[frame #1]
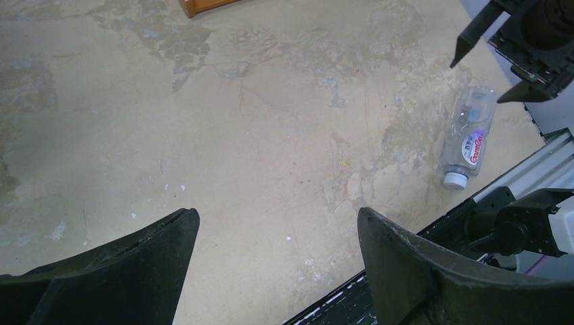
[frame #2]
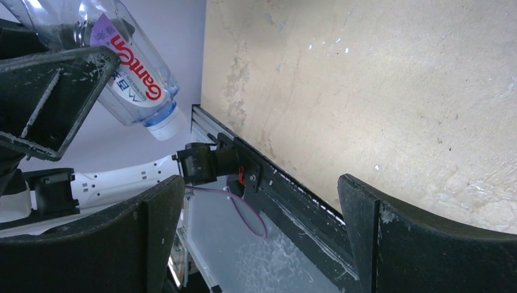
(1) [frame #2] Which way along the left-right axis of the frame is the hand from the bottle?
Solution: right
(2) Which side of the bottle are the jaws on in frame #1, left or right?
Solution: left
